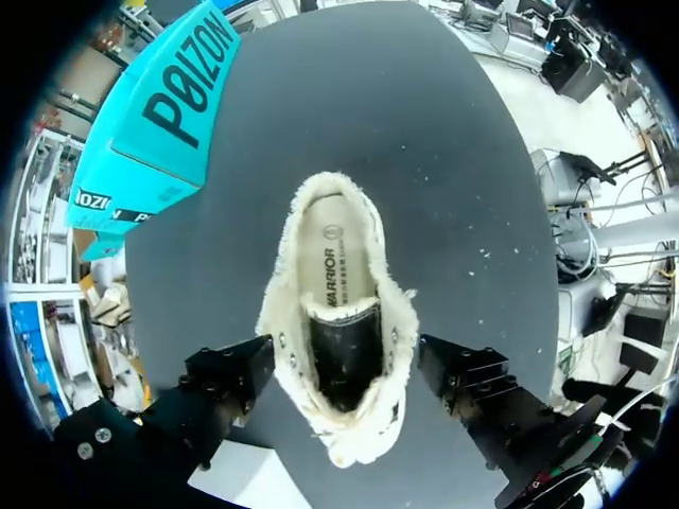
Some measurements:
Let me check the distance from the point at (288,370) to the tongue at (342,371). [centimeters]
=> ~3.7 centimeters
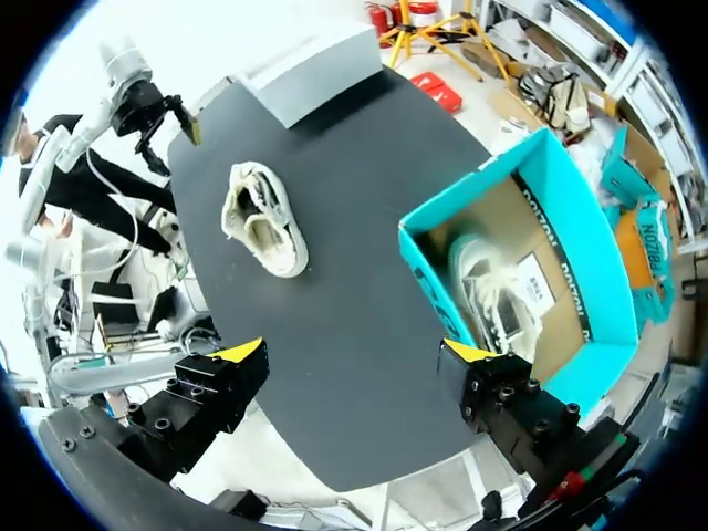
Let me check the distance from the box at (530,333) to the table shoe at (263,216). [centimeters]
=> ~45.4 centimeters
